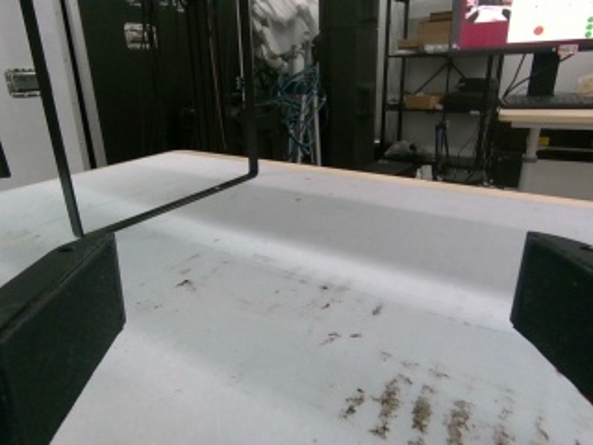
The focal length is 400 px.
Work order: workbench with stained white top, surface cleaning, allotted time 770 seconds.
Need depth of the point at x=10, y=143 from the camera. (in m) Round it. Answer in JSON.
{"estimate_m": 1.49}
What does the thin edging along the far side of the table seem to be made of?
It seems to be made of wood or a wood-like material.
please estimate depth for the spot at x=386, y=397
(in m) Round it. Answer in JSON.
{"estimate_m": 0.14}
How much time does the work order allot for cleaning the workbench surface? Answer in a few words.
770 seconds
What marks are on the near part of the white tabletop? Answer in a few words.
Dark brownish smudges and specks
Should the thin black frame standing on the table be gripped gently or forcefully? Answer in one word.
Gently
Relative to the camera, is the point at x=236, y=425 nearer than the point at x=404, y=249? Answer in JSON.
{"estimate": true}
